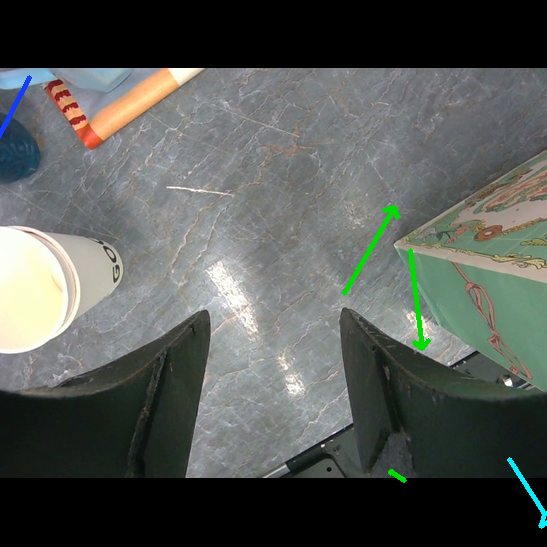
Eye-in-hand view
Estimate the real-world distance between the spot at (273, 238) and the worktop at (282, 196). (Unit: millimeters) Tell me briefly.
That's roughly 44 millimetres.
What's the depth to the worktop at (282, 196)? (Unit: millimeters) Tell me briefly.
349 millimetres or so.
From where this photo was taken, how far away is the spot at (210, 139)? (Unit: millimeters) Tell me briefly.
The depth is 338 millimetres.
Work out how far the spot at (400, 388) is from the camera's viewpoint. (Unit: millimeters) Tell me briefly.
Roughly 76 millimetres from the viewpoint.
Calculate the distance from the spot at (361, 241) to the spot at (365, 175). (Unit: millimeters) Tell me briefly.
Around 69 millimetres, point to point.
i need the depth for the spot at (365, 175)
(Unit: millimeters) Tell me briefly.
Depth: 349 millimetres.
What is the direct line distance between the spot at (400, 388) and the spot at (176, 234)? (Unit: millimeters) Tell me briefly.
It comes to 313 millimetres.
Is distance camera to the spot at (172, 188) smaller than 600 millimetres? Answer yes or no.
Yes.
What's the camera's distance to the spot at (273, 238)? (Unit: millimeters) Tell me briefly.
It's roughly 355 millimetres from the lens.
